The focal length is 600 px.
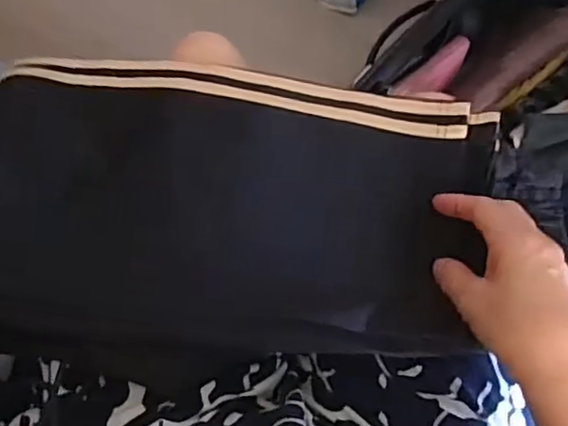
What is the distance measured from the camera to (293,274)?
457mm

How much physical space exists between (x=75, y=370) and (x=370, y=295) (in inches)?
8.60

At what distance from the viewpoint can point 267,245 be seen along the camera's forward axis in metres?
0.458

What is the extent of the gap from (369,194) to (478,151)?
8.6cm

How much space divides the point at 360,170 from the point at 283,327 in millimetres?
132

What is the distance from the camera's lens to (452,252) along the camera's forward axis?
0.460 metres

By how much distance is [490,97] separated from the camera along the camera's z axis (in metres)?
0.982

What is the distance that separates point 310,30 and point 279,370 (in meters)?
0.891

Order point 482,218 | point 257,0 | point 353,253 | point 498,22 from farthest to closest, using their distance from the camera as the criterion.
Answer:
1. point 257,0
2. point 498,22
3. point 353,253
4. point 482,218

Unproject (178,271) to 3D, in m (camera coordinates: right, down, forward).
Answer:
(-0.078, 0.044, 0.441)

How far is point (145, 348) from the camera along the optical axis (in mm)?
424

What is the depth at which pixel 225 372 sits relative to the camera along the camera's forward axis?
43.6cm

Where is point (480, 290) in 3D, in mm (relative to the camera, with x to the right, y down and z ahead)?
(121, 48, 388)

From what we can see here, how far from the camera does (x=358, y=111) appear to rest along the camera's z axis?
476 mm

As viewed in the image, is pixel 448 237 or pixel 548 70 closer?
pixel 448 237

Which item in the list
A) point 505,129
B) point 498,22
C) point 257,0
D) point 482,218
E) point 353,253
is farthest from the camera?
point 257,0

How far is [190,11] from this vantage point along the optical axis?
128.0 centimetres

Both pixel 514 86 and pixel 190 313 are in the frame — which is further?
pixel 514 86

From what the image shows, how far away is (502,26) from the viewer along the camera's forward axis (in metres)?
1.055

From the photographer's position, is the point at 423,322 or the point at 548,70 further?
the point at 548,70

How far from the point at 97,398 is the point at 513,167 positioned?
35.9cm

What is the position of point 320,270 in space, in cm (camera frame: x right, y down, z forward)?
(2.7, 4.3, 45.7)

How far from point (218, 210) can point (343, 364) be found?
0.151 m
